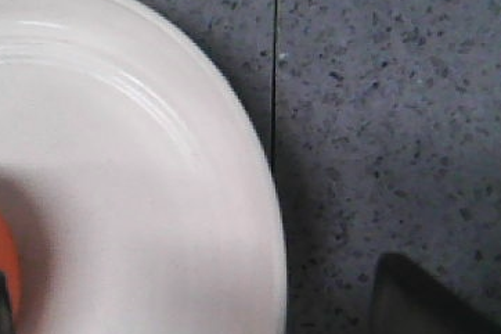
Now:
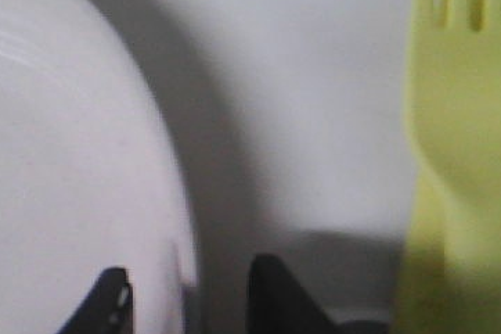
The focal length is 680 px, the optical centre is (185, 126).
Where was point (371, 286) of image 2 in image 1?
out of view
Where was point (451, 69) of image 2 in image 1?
out of view
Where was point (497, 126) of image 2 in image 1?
out of view
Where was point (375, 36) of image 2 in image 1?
out of view
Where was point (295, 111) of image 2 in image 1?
out of view
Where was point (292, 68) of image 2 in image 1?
out of view
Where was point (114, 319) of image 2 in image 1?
on the gripper
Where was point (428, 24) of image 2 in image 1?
out of view
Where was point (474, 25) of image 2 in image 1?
out of view
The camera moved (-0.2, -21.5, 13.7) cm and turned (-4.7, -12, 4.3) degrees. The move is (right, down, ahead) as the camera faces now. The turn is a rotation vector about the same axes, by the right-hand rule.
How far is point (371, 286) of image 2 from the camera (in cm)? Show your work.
In image 1: out of view, so can't triangulate
Depth by eye ≈ 12.5 cm
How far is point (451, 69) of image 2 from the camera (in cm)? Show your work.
In image 1: out of view, so can't triangulate
Depth by eye ≈ 12.0 cm
